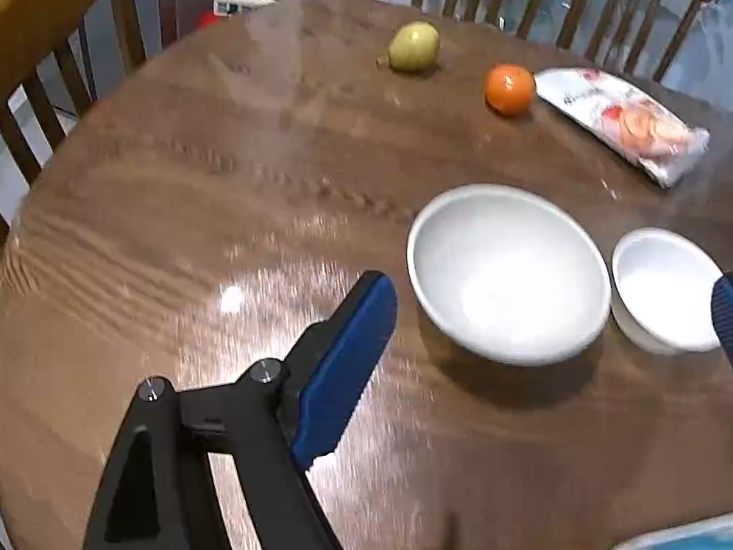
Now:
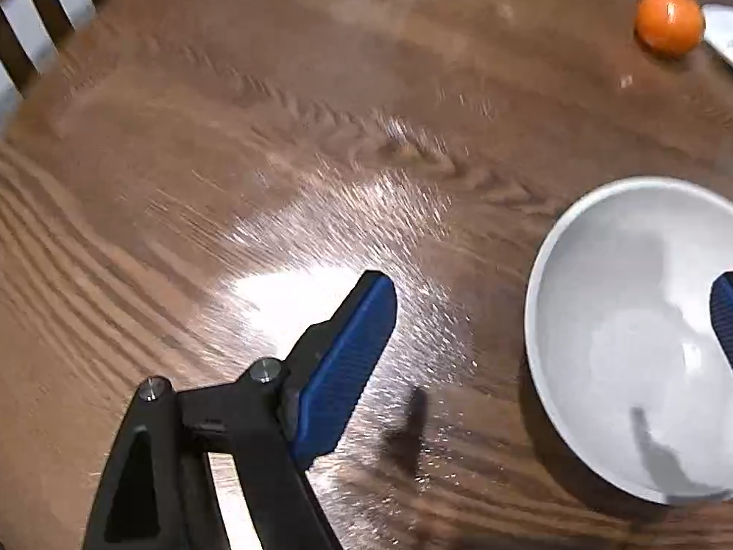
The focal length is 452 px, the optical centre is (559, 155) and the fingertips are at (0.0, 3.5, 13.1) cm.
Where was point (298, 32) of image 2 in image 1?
[243, 123]
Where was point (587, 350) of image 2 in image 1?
[458, 296]
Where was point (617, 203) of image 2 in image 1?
[459, 205]
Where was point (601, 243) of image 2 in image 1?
[454, 231]
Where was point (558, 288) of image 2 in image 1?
[429, 256]
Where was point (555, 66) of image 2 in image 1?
[431, 132]
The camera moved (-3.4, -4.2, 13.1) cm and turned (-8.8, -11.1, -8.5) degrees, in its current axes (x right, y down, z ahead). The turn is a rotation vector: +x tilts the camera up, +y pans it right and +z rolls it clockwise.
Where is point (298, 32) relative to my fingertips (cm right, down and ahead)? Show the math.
In image 1: (243, 123)
Lens distortion: too large to triangulate
Estimated depth ≈ 25.8 cm
Right of the camera ≈ -17.5 cm
Down from the camera ≈ -8.2 cm
Offset = (right, down, depth) - fingertips = (-17.5, -8.2, 25.8) - (0.0, 3.5, 13.1) = (-17.5, -11.7, 12.7) cm
Is that point where the fingertips would close? no
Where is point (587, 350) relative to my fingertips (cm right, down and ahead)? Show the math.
In image 1: (458, 296)
Lens distortion: small
Corrected for the turn = (458, 296) rotated by (8.8, 11.1, 8.5) degrees = (535, 211)
Parallax in y = 211 - 350 = -139 px
Pixels from centre = 211 - 155 = 56 px
Depth = (focal length · move down - pixels from centre · move ahead) / parallax = (452 · (-4.2) - 56 · 13.1) / (-139) = (-1898.4 - 733.6) / (-139) = -2632 / (-139) = 18.9 cm
Right of the camera ≈ 1.2 cm
Down from the camera ≈ 8.7 cm
Offset = (right, down, depth) - fingertips = (1.2, 8.7, 18.9) - (0.0, 3.5, 13.1) = (1.2, 5.2, 5.8) cm
Is that point where the fingertips would close? no
